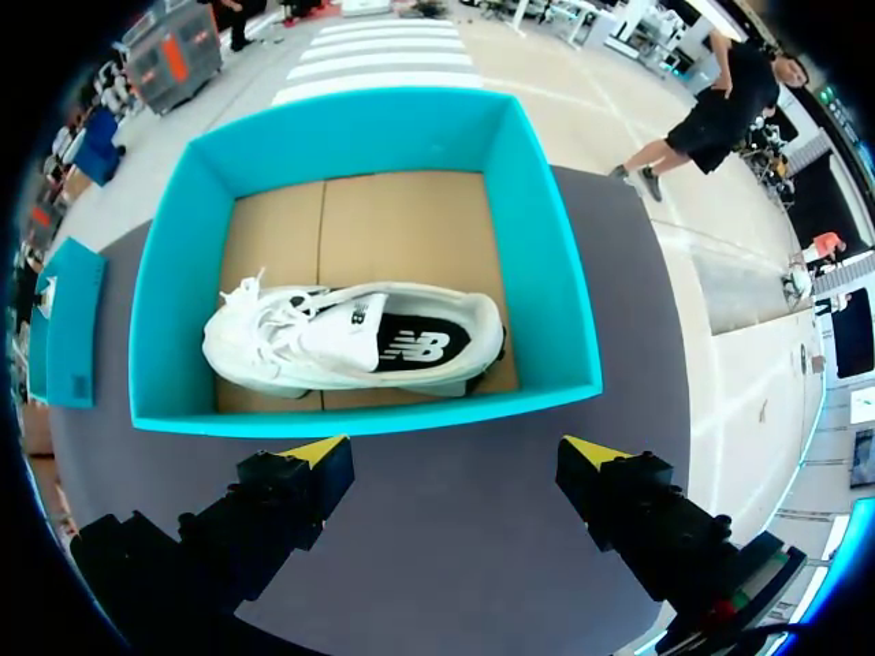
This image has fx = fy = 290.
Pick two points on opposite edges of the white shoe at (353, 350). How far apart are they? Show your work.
Real size ≈ 7.2 cm
Endpoints: (352, 389), (355, 286)
Size in the image = √((355 - 352)² + (389 - 286)²) = 103 px
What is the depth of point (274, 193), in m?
0.29
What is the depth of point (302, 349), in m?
0.19
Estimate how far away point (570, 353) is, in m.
0.20
